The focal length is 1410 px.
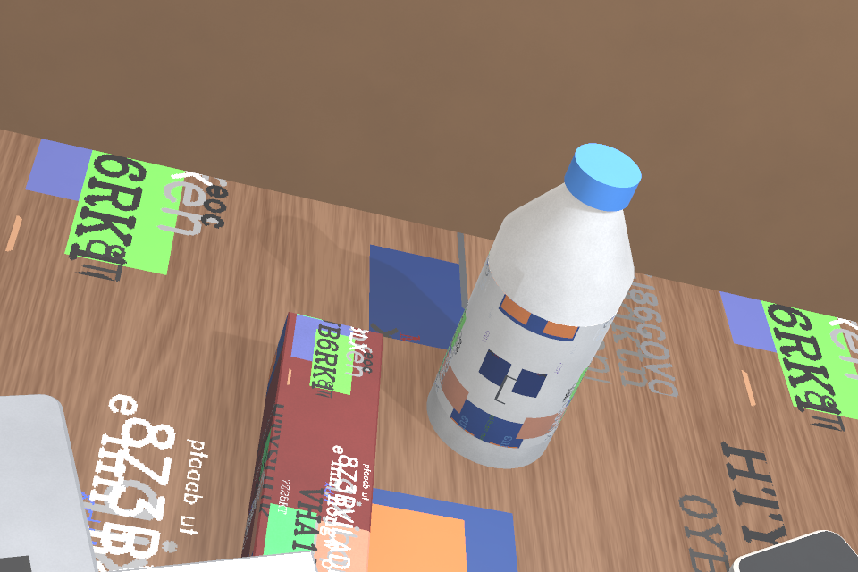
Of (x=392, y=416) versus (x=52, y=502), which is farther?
(x=392, y=416)

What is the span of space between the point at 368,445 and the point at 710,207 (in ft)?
1.14

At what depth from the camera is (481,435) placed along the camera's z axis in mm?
660

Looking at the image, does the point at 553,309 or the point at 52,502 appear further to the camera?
the point at 553,309

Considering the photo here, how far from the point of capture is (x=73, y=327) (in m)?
0.66

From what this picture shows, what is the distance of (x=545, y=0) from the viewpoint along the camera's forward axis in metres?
0.76

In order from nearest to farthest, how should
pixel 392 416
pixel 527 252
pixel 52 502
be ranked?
pixel 52 502 < pixel 527 252 < pixel 392 416

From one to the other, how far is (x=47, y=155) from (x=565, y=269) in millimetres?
304

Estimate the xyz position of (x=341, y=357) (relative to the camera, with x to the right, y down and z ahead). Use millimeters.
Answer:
(-39, 32, 635)

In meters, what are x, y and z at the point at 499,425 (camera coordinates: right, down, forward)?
(0.033, 0.065, 0.654)

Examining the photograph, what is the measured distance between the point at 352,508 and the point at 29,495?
0.13m

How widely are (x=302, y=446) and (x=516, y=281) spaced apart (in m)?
0.12

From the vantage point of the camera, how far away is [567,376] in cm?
63.9

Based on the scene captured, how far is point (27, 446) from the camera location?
22.98 inches

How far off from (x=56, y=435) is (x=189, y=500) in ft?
0.20

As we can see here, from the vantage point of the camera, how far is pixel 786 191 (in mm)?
853

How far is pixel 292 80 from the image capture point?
79.3 centimetres

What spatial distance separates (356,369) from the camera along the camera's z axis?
632 millimetres

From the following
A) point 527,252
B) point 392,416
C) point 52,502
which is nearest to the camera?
point 52,502

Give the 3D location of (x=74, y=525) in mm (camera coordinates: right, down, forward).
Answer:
(-141, 95, 561)

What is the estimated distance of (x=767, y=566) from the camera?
662 mm

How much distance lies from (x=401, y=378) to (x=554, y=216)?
14.0 centimetres
